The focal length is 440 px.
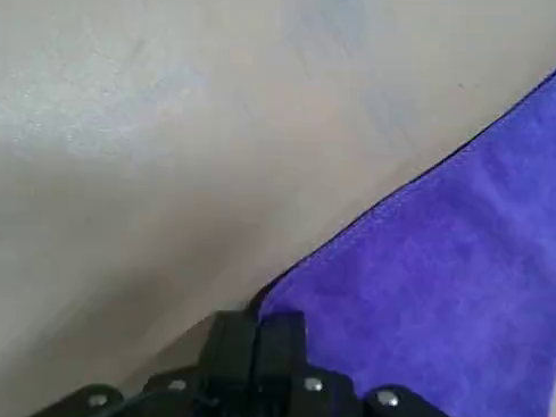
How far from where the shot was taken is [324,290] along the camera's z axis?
18.6cm

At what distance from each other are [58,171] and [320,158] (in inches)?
3.94

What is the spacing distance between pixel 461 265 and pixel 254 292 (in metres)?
0.10

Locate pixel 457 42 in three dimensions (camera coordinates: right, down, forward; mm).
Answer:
(88, -81, 210)

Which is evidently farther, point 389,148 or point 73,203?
point 389,148

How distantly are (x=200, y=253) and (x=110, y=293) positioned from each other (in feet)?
0.12

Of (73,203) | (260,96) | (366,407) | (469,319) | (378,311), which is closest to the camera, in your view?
(366,407)

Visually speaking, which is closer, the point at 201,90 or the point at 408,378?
the point at 201,90

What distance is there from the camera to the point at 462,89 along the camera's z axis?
0.21 metres

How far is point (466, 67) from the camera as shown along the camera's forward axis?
8.38 inches

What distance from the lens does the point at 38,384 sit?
0.15 meters

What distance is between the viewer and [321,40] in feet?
0.60

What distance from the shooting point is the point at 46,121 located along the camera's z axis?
5.87 inches

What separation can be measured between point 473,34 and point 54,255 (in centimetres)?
21.1

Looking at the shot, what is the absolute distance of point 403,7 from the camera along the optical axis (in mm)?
197

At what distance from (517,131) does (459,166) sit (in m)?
0.04

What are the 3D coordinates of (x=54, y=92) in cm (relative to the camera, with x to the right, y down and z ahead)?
(-7.6, -4.0, 14.9)

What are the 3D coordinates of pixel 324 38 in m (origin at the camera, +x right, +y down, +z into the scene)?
(0.020, -0.073, 0.184)

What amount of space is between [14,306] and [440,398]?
0.623ft

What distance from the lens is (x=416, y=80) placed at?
20.2 cm

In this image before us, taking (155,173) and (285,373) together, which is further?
(155,173)

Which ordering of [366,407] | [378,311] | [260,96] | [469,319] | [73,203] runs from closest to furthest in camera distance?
1. [366,407]
2. [73,203]
3. [260,96]
4. [378,311]
5. [469,319]

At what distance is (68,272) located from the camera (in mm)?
155
